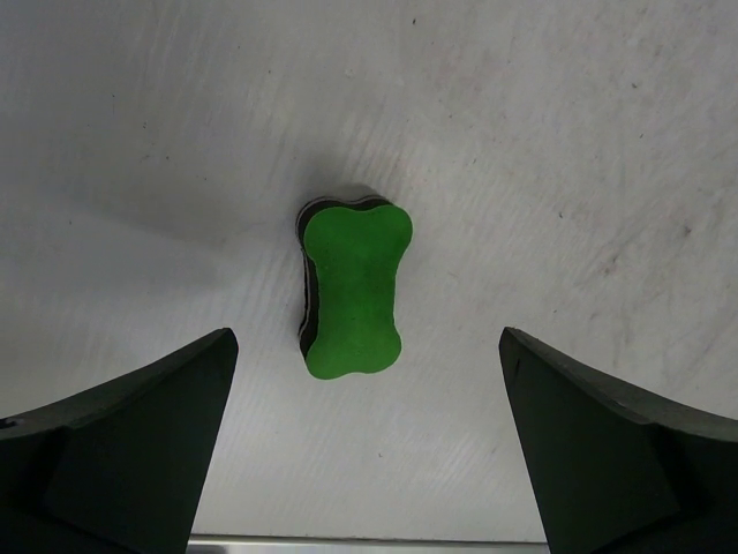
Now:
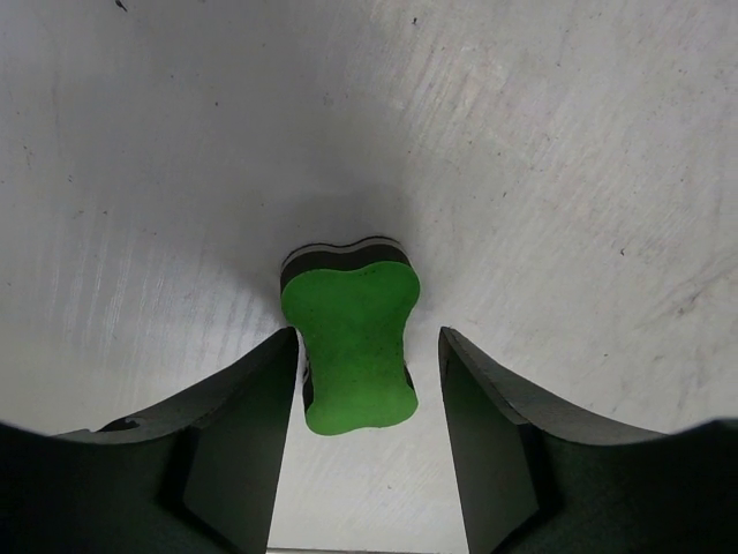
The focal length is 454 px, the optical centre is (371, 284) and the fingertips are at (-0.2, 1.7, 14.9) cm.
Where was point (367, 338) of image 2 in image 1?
[367, 275]
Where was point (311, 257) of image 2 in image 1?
[327, 202]
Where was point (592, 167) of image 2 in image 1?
[535, 142]
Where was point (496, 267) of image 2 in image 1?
[469, 224]
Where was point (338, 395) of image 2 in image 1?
[338, 332]
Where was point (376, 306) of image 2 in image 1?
[377, 244]
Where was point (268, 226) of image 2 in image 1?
[292, 179]
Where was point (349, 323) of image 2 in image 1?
[356, 259]
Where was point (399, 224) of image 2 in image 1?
[397, 183]
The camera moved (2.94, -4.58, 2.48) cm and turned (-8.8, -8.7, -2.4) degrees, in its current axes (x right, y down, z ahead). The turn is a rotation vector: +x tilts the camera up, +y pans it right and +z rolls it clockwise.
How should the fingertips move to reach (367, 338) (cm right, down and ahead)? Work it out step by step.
In image 1: (367, 275)
Lens distortion: small
With the camera's turn undone = (367, 275) rotated by (8.8, 8.7, 2.4) degrees = (439, 205)
Disparity in y = 205 − 338 = -133 px
Pixels from centre = 205 − 284 = -79 px
Depth = (focal length × move down − pixels from centre × move ahead) ÷ disparity = (454 × (-4.58) − (-79) × 2.48) ÷ (-133) = (-2079.32 − (-195.92)) ÷ (-133) = -1883.4 ÷ (-133) = 14.2 cm
Right of the camera = (x − centre x) × depth ÷ focal length = (367 − 371) × 14.2 ÷ 454 = -0.1 cm
Down from the camera = (y − centre y) × depth ÷ focal length = (338 − 284) × 14.2 ÷ 454 = 1.7 cm
From the fingertips = (right, down, depth) − fingertips = (-0.1, 1.7, 14.2) − (-0.2, 1.7, 14.9) = (0.1, 0.0, -0.7) cm
Would the fingertips close on that exact spot? yes
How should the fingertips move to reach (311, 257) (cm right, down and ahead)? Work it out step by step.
In image 1: (327, 202)
Lens distortion: small
With the camera's turn undone = (327, 202) rotated by (8.8, 8.7, 2.4) degrees = (401, 127)
Disparity in y = 127 − 257 = -130 px
Pixels from centre = 127 − 284 = -157 px
Depth = (focal length × move down − pixels from centre × move ahead) ÷ disparity = (454 × (-4.58) − (-157) × 2.48) ÷ (-130) = (-2079.32 − (-389.36)) ÷ (-130) = -1689.96 ÷ (-130) = 13.0 cm
Right of the camera = (x − centre x) × depth ÷ focal length = (311 − 371) × 13.0 ÷ 454 = -1.7 cm
Down from the camera = (y − centre y) × depth ÷ focal length = (257 − 284) × 13.0 ÷ 454 = -0.8 cm
From the fingertips = (right, down, depth) − fingertips = (-1.7, -0.8, 13.0) − (-0.2, 1.7, 14.9) = (-1.5, -2.5, -1.9) cm
Would the fingertips close on that exact spot? no
